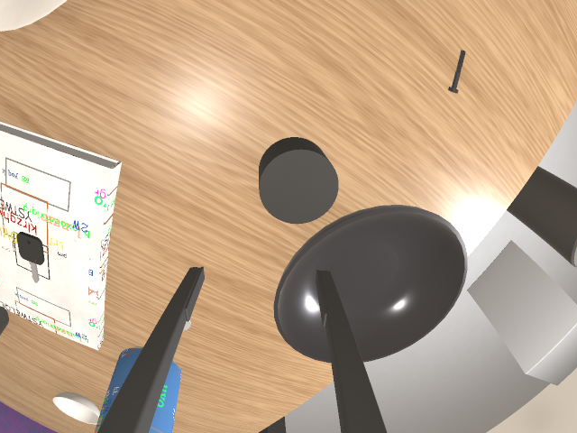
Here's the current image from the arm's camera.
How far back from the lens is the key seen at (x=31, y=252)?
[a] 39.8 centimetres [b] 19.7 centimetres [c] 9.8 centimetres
[b] 19.7 centimetres
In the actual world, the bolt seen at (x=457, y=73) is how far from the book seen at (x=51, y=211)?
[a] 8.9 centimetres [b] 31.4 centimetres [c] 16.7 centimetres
[b] 31.4 centimetres
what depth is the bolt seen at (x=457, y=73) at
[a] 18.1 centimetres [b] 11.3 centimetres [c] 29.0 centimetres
[a] 18.1 centimetres
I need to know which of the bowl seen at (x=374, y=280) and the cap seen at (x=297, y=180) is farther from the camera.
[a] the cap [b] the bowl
[b] the bowl
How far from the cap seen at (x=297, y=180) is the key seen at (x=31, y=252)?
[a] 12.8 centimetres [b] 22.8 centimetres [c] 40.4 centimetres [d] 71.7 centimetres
[b] 22.8 centimetres
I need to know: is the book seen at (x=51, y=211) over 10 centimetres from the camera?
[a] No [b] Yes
[b] Yes
